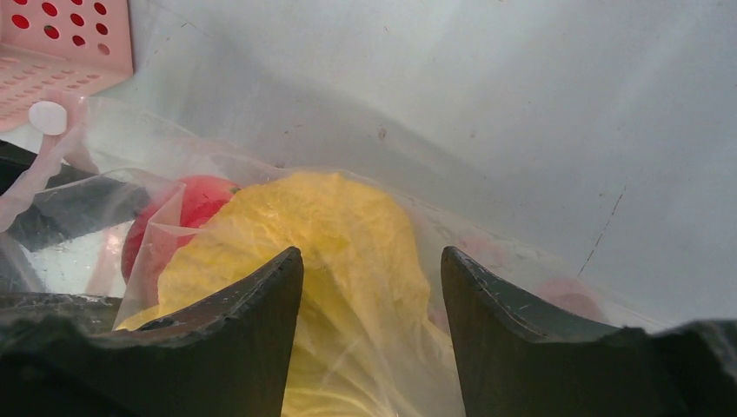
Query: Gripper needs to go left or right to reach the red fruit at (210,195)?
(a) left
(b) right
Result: (a) left
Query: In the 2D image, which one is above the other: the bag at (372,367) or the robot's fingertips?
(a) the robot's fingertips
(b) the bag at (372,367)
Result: (a) the robot's fingertips
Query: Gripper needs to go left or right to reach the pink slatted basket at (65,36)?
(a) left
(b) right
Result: (a) left
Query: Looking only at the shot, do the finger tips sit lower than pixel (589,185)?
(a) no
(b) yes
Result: (b) yes
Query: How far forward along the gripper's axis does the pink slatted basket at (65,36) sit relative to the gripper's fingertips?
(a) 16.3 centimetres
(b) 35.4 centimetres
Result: (a) 16.3 centimetres
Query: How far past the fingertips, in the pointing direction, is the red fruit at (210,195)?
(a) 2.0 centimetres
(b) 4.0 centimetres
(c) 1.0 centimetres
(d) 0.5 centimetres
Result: (b) 4.0 centimetres
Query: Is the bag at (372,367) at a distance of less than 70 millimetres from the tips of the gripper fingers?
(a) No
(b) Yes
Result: (b) Yes
